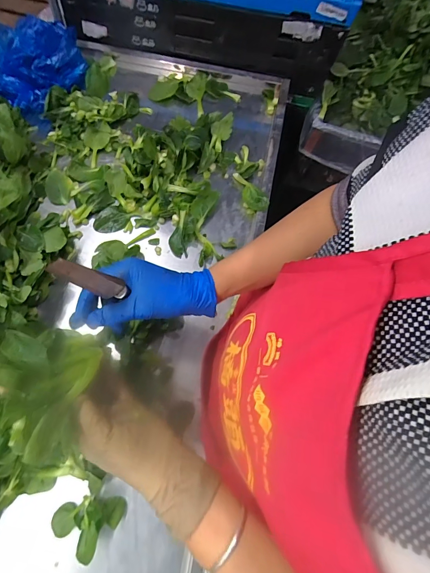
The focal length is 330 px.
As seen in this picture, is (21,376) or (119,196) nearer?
(21,376)

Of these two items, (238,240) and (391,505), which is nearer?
(391,505)

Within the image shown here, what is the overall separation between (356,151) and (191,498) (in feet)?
2.31

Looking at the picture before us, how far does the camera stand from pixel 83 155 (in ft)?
2.03

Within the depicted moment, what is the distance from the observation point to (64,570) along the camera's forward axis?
474 millimetres

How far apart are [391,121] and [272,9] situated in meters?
0.35

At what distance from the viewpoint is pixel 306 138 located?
2.425 feet

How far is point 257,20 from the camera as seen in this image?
1.900ft

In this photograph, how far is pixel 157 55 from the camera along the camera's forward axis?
0.66m

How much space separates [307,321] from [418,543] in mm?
121

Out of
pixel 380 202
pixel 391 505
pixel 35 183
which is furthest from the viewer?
pixel 35 183

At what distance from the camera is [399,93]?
0.70 metres

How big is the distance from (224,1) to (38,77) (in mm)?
377

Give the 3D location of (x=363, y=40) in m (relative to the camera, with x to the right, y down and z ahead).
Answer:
(0.322, -0.546, 0.727)

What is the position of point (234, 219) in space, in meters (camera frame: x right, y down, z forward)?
(0.033, -0.129, 0.627)

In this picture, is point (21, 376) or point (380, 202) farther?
point (21, 376)

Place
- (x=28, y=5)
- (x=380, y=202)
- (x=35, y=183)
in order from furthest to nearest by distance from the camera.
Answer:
(x=28, y=5) → (x=35, y=183) → (x=380, y=202)

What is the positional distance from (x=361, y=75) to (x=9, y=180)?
0.74m

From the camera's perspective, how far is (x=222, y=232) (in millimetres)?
615

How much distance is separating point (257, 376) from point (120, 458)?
0.543 feet

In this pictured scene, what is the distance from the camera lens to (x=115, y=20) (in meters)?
0.62

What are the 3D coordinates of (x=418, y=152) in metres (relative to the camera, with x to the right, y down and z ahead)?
(0.123, -0.084, 0.214)

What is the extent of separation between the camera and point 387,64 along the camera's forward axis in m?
0.71
